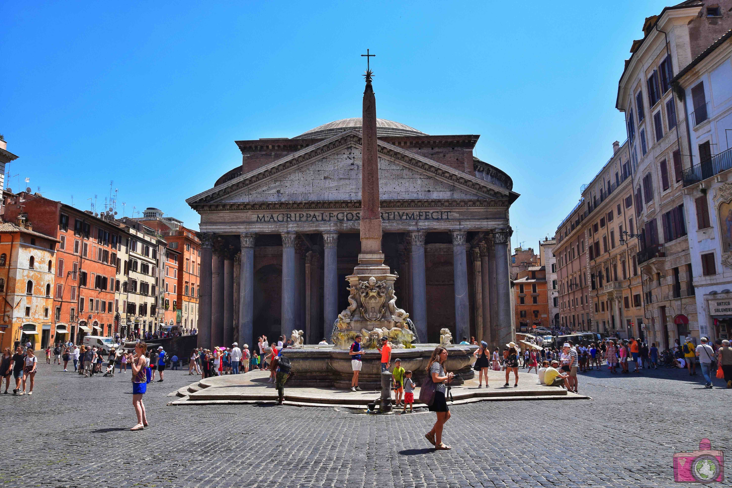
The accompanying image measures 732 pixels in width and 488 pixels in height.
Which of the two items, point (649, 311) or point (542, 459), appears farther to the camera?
point (649, 311)

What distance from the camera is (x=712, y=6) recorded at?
77.9 feet

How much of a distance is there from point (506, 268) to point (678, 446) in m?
23.7

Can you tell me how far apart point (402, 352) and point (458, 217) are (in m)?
18.7

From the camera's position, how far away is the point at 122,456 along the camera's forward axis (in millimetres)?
6312

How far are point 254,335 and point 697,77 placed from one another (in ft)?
91.4

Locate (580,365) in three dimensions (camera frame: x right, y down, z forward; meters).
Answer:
(9.65, 5.47, 25.80)

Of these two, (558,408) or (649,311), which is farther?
(649,311)

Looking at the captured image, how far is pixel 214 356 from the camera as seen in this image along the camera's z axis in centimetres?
2312

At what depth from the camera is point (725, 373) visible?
46.2 ft

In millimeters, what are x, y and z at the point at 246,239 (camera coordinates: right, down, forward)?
(-6286, -260, 30109)

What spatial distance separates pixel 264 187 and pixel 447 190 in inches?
380

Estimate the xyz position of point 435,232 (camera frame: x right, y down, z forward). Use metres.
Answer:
(4.37, -0.70, 36.19)

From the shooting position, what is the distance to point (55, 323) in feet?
131

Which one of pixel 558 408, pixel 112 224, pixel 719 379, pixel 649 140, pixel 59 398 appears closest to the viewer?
pixel 558 408

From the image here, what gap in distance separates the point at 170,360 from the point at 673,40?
29373mm

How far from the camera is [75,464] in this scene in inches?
234

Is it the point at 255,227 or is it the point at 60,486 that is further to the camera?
the point at 255,227

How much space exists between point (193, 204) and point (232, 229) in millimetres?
2407

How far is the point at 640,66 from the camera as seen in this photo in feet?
89.6

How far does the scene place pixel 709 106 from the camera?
70.7ft

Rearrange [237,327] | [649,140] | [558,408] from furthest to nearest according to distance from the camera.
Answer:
1. [237,327]
2. [649,140]
3. [558,408]

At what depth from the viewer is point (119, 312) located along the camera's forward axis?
49.5 m
